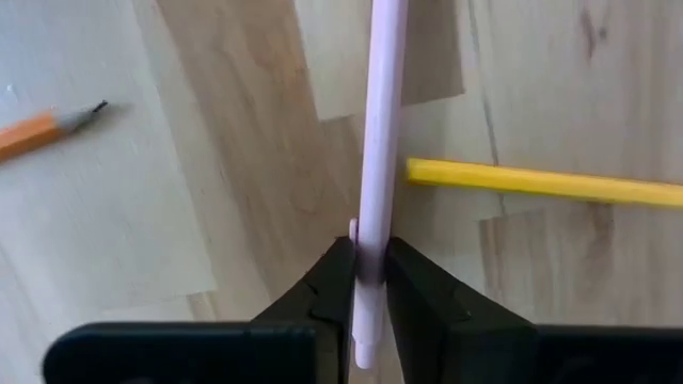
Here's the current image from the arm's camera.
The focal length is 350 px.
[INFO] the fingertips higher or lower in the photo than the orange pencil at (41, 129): lower
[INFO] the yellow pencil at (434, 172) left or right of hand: right
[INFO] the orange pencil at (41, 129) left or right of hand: left
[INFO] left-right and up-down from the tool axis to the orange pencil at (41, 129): left 10.1 cm; up 3.9 cm
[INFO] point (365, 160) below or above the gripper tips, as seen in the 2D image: above
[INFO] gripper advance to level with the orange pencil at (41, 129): 0.6 cm
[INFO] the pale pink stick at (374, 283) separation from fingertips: 0.9 cm
